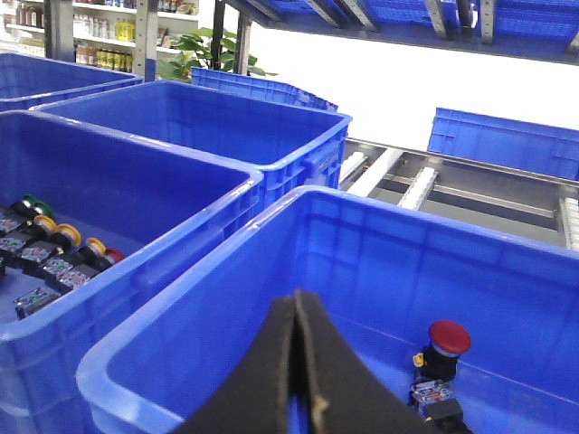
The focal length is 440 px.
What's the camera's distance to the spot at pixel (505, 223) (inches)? 41.3 inches
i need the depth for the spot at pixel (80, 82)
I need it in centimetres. 96.3 centimetres
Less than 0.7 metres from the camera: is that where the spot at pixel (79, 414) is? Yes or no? yes
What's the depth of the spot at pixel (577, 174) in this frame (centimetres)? 132.6 centimetres
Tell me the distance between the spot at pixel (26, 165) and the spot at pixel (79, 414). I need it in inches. 18.7 inches
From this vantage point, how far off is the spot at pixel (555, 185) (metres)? 1.011 metres
